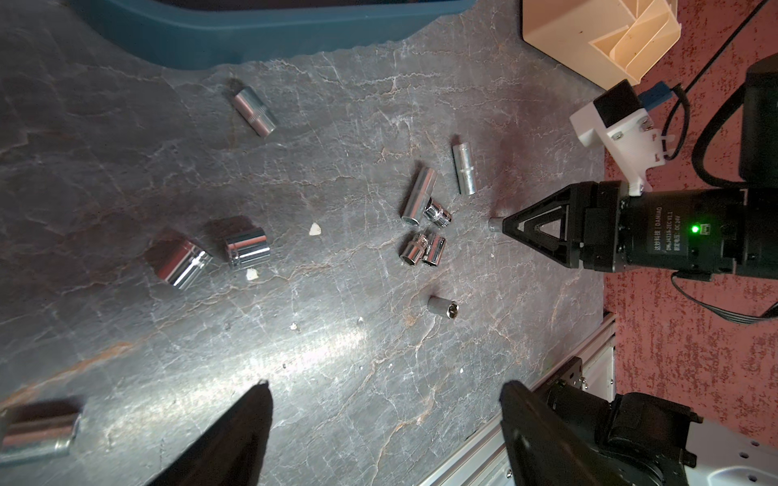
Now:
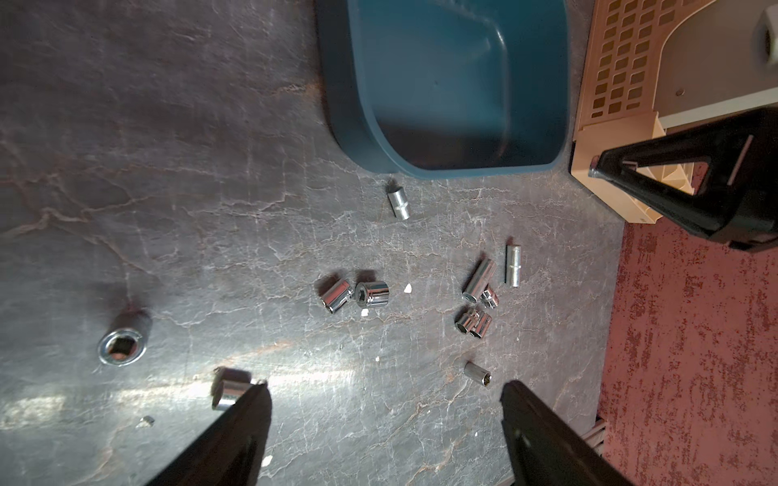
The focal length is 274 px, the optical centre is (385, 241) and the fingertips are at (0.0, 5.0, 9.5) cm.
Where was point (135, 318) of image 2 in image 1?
out of view
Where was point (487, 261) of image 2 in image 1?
[425, 170]
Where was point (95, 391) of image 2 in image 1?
out of view
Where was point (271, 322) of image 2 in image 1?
[84, 324]
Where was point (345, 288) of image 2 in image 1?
[189, 251]
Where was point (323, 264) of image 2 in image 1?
[152, 225]
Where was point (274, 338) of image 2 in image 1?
[102, 344]
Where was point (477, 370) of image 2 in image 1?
[445, 304]
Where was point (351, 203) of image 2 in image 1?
[170, 128]
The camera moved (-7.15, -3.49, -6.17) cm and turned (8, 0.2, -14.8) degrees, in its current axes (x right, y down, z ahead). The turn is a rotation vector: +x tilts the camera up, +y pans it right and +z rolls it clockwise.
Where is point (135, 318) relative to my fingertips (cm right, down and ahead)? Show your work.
In image 1: out of view, so can't triangulate
Depth by eye ≈ 14.4 cm
Right of the camera ≈ -13.2 cm
Down from the camera ≈ 3.8 cm
Offset = (right, down, depth) - fingertips = (-13.2, 3.8, 14.4) - (0.0, 5.0, 9.5) = (-13.2, -1.2, 4.9) cm
Between the fingers? no
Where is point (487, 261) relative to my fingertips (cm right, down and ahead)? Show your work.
In image 1: (425, 170)
Lens distortion: small
Without the rotation = (425, 170) rotated by (-8, -0.2, 14.8) degrees = (435, 221)
Shift in x = 435 - 487 = -52 px
Pixels from centre = 435 - 385 = 50 px
Depth = (focal length * move right - pixels from centre * move ahead) / shift = (274 * (-7.15) - 50 * (-6.17)) / (-52) = (-1959.1 - (-308.5)) / (-52) = -1650.6 / (-52) = 31.7 cm
Right of the camera = (x - centre x) * depth / focal length = (487 - 385) * 31.7 / 274 = 11.8 cm
Down from the camera = (y - centre y) * depth / focal length = (261 - 241) * 31.7 / 274 = 2.3 cm
Offset = (right, down, depth) - fingertips = (11.8, 2.3, 31.7) - (0.0, 5.0, 9.5) = (11.8, -2.7, 22.2) cm
Between the fingers? no
